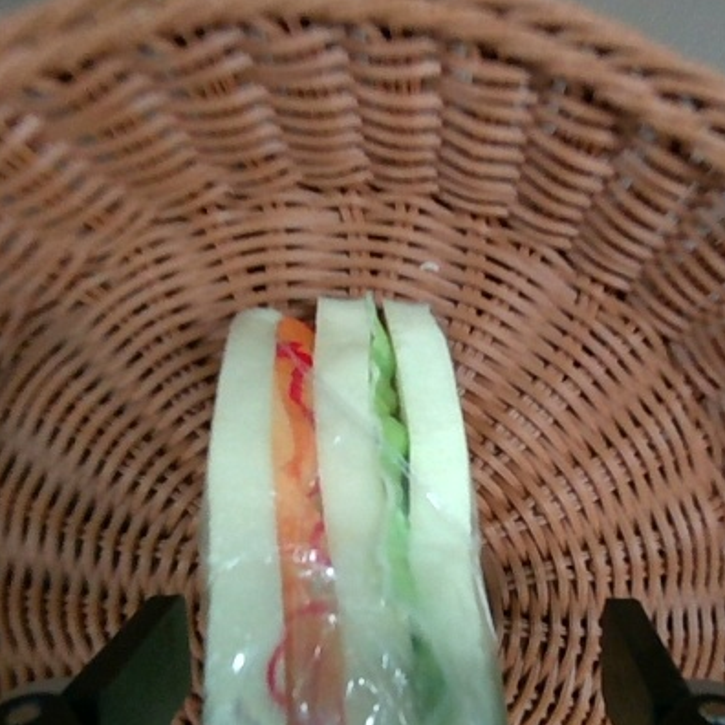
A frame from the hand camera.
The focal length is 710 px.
### Find the distance between the wrapped triangular sandwich at (345, 577) and the camera. [inches] Roughly is fine.
5

### How much should the hand move in the plane normal to the approach direction to point right at the wrapped triangular sandwich at (345, 577)? [inches] Roughly is fine.
left 0, then up 1

